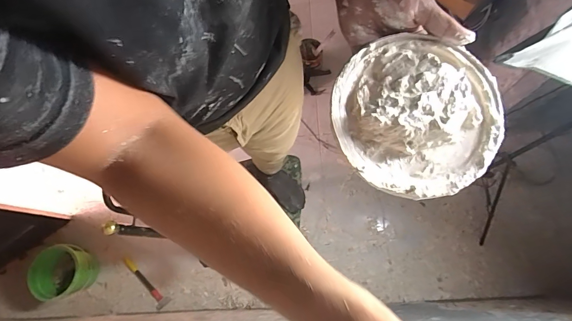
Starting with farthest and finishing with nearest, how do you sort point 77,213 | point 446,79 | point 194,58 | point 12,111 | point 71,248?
1. point 77,213
2. point 71,248
3. point 446,79
4. point 194,58
5. point 12,111

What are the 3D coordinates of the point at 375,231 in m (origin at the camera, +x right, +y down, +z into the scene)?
(0.515, 0.405, 1.971)

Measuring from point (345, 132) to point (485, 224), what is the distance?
1780 millimetres

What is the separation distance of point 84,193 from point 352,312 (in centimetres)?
217.5

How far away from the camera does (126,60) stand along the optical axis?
0.820ft

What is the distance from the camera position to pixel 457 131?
356 mm

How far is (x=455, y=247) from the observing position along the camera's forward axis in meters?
1.788

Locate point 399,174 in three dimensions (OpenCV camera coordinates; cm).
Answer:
(12.0, 1.5, 36.0)

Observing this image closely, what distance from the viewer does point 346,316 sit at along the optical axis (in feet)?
0.810

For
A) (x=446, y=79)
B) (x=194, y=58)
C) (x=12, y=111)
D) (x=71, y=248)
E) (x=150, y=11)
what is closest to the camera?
(x=12, y=111)

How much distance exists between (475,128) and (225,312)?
1642 mm

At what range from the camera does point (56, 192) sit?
2031 millimetres

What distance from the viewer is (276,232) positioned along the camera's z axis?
0.278 metres

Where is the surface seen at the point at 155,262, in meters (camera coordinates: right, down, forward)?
(-0.729, 0.572, 1.928)

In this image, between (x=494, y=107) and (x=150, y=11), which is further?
(x=494, y=107)

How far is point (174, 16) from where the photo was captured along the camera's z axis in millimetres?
267

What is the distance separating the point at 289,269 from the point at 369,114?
180mm

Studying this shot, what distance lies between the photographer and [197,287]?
1.807m

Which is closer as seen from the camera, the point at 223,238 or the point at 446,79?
the point at 223,238

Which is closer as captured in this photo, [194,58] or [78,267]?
[194,58]

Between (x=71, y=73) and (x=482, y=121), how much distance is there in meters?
0.381

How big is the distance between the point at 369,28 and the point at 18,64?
327mm

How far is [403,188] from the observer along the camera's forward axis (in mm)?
353
